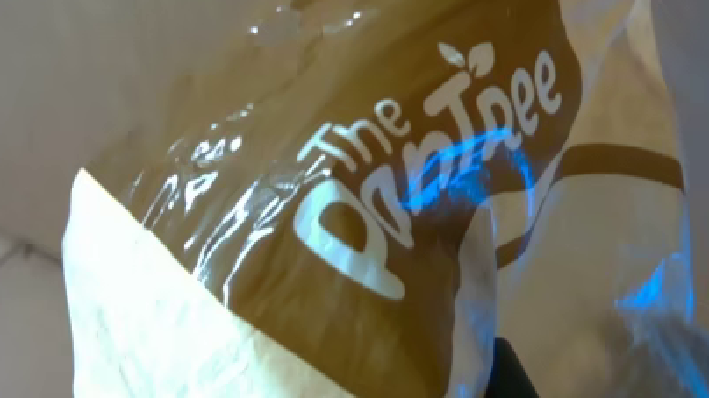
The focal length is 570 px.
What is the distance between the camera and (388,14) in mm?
87

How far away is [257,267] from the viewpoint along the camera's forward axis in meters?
0.07

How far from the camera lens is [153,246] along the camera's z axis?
87 mm

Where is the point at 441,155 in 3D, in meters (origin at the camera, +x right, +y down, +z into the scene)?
(0.013, -0.006, 0.083)

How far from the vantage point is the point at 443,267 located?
80mm

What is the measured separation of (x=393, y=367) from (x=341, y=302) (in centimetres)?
1.0

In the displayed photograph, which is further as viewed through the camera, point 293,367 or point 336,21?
point 336,21

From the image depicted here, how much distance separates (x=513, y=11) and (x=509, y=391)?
5.9 centimetres

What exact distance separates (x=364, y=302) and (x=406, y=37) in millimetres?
39

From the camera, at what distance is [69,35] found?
1.092 feet

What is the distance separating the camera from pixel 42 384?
0.63m

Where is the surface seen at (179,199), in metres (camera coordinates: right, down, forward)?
(-0.025, 0.000, 0.087)

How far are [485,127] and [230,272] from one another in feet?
0.14

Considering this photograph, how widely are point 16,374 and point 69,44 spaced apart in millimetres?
435

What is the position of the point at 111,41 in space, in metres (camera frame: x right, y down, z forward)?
(-0.127, -0.084, 0.318)

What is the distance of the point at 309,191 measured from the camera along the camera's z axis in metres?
0.08

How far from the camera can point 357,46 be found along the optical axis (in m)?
0.09

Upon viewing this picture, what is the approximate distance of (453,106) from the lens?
0.277 feet

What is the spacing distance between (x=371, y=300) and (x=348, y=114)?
0.085ft
